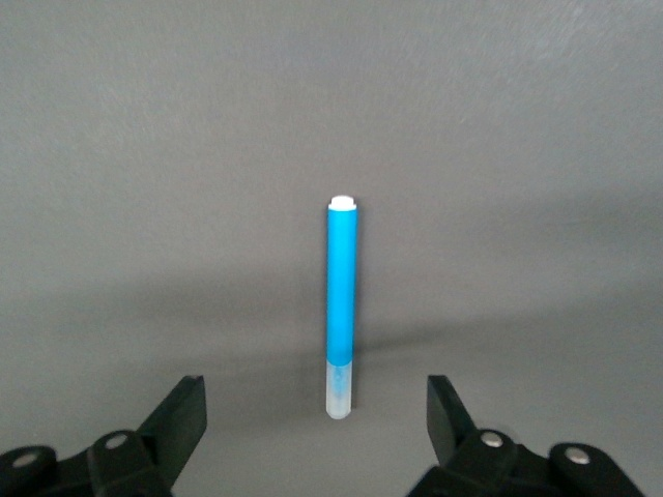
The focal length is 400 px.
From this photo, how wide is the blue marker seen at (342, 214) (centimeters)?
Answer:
1.5 centimeters
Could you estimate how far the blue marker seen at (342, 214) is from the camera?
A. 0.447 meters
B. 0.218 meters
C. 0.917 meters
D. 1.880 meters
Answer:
B. 0.218 meters
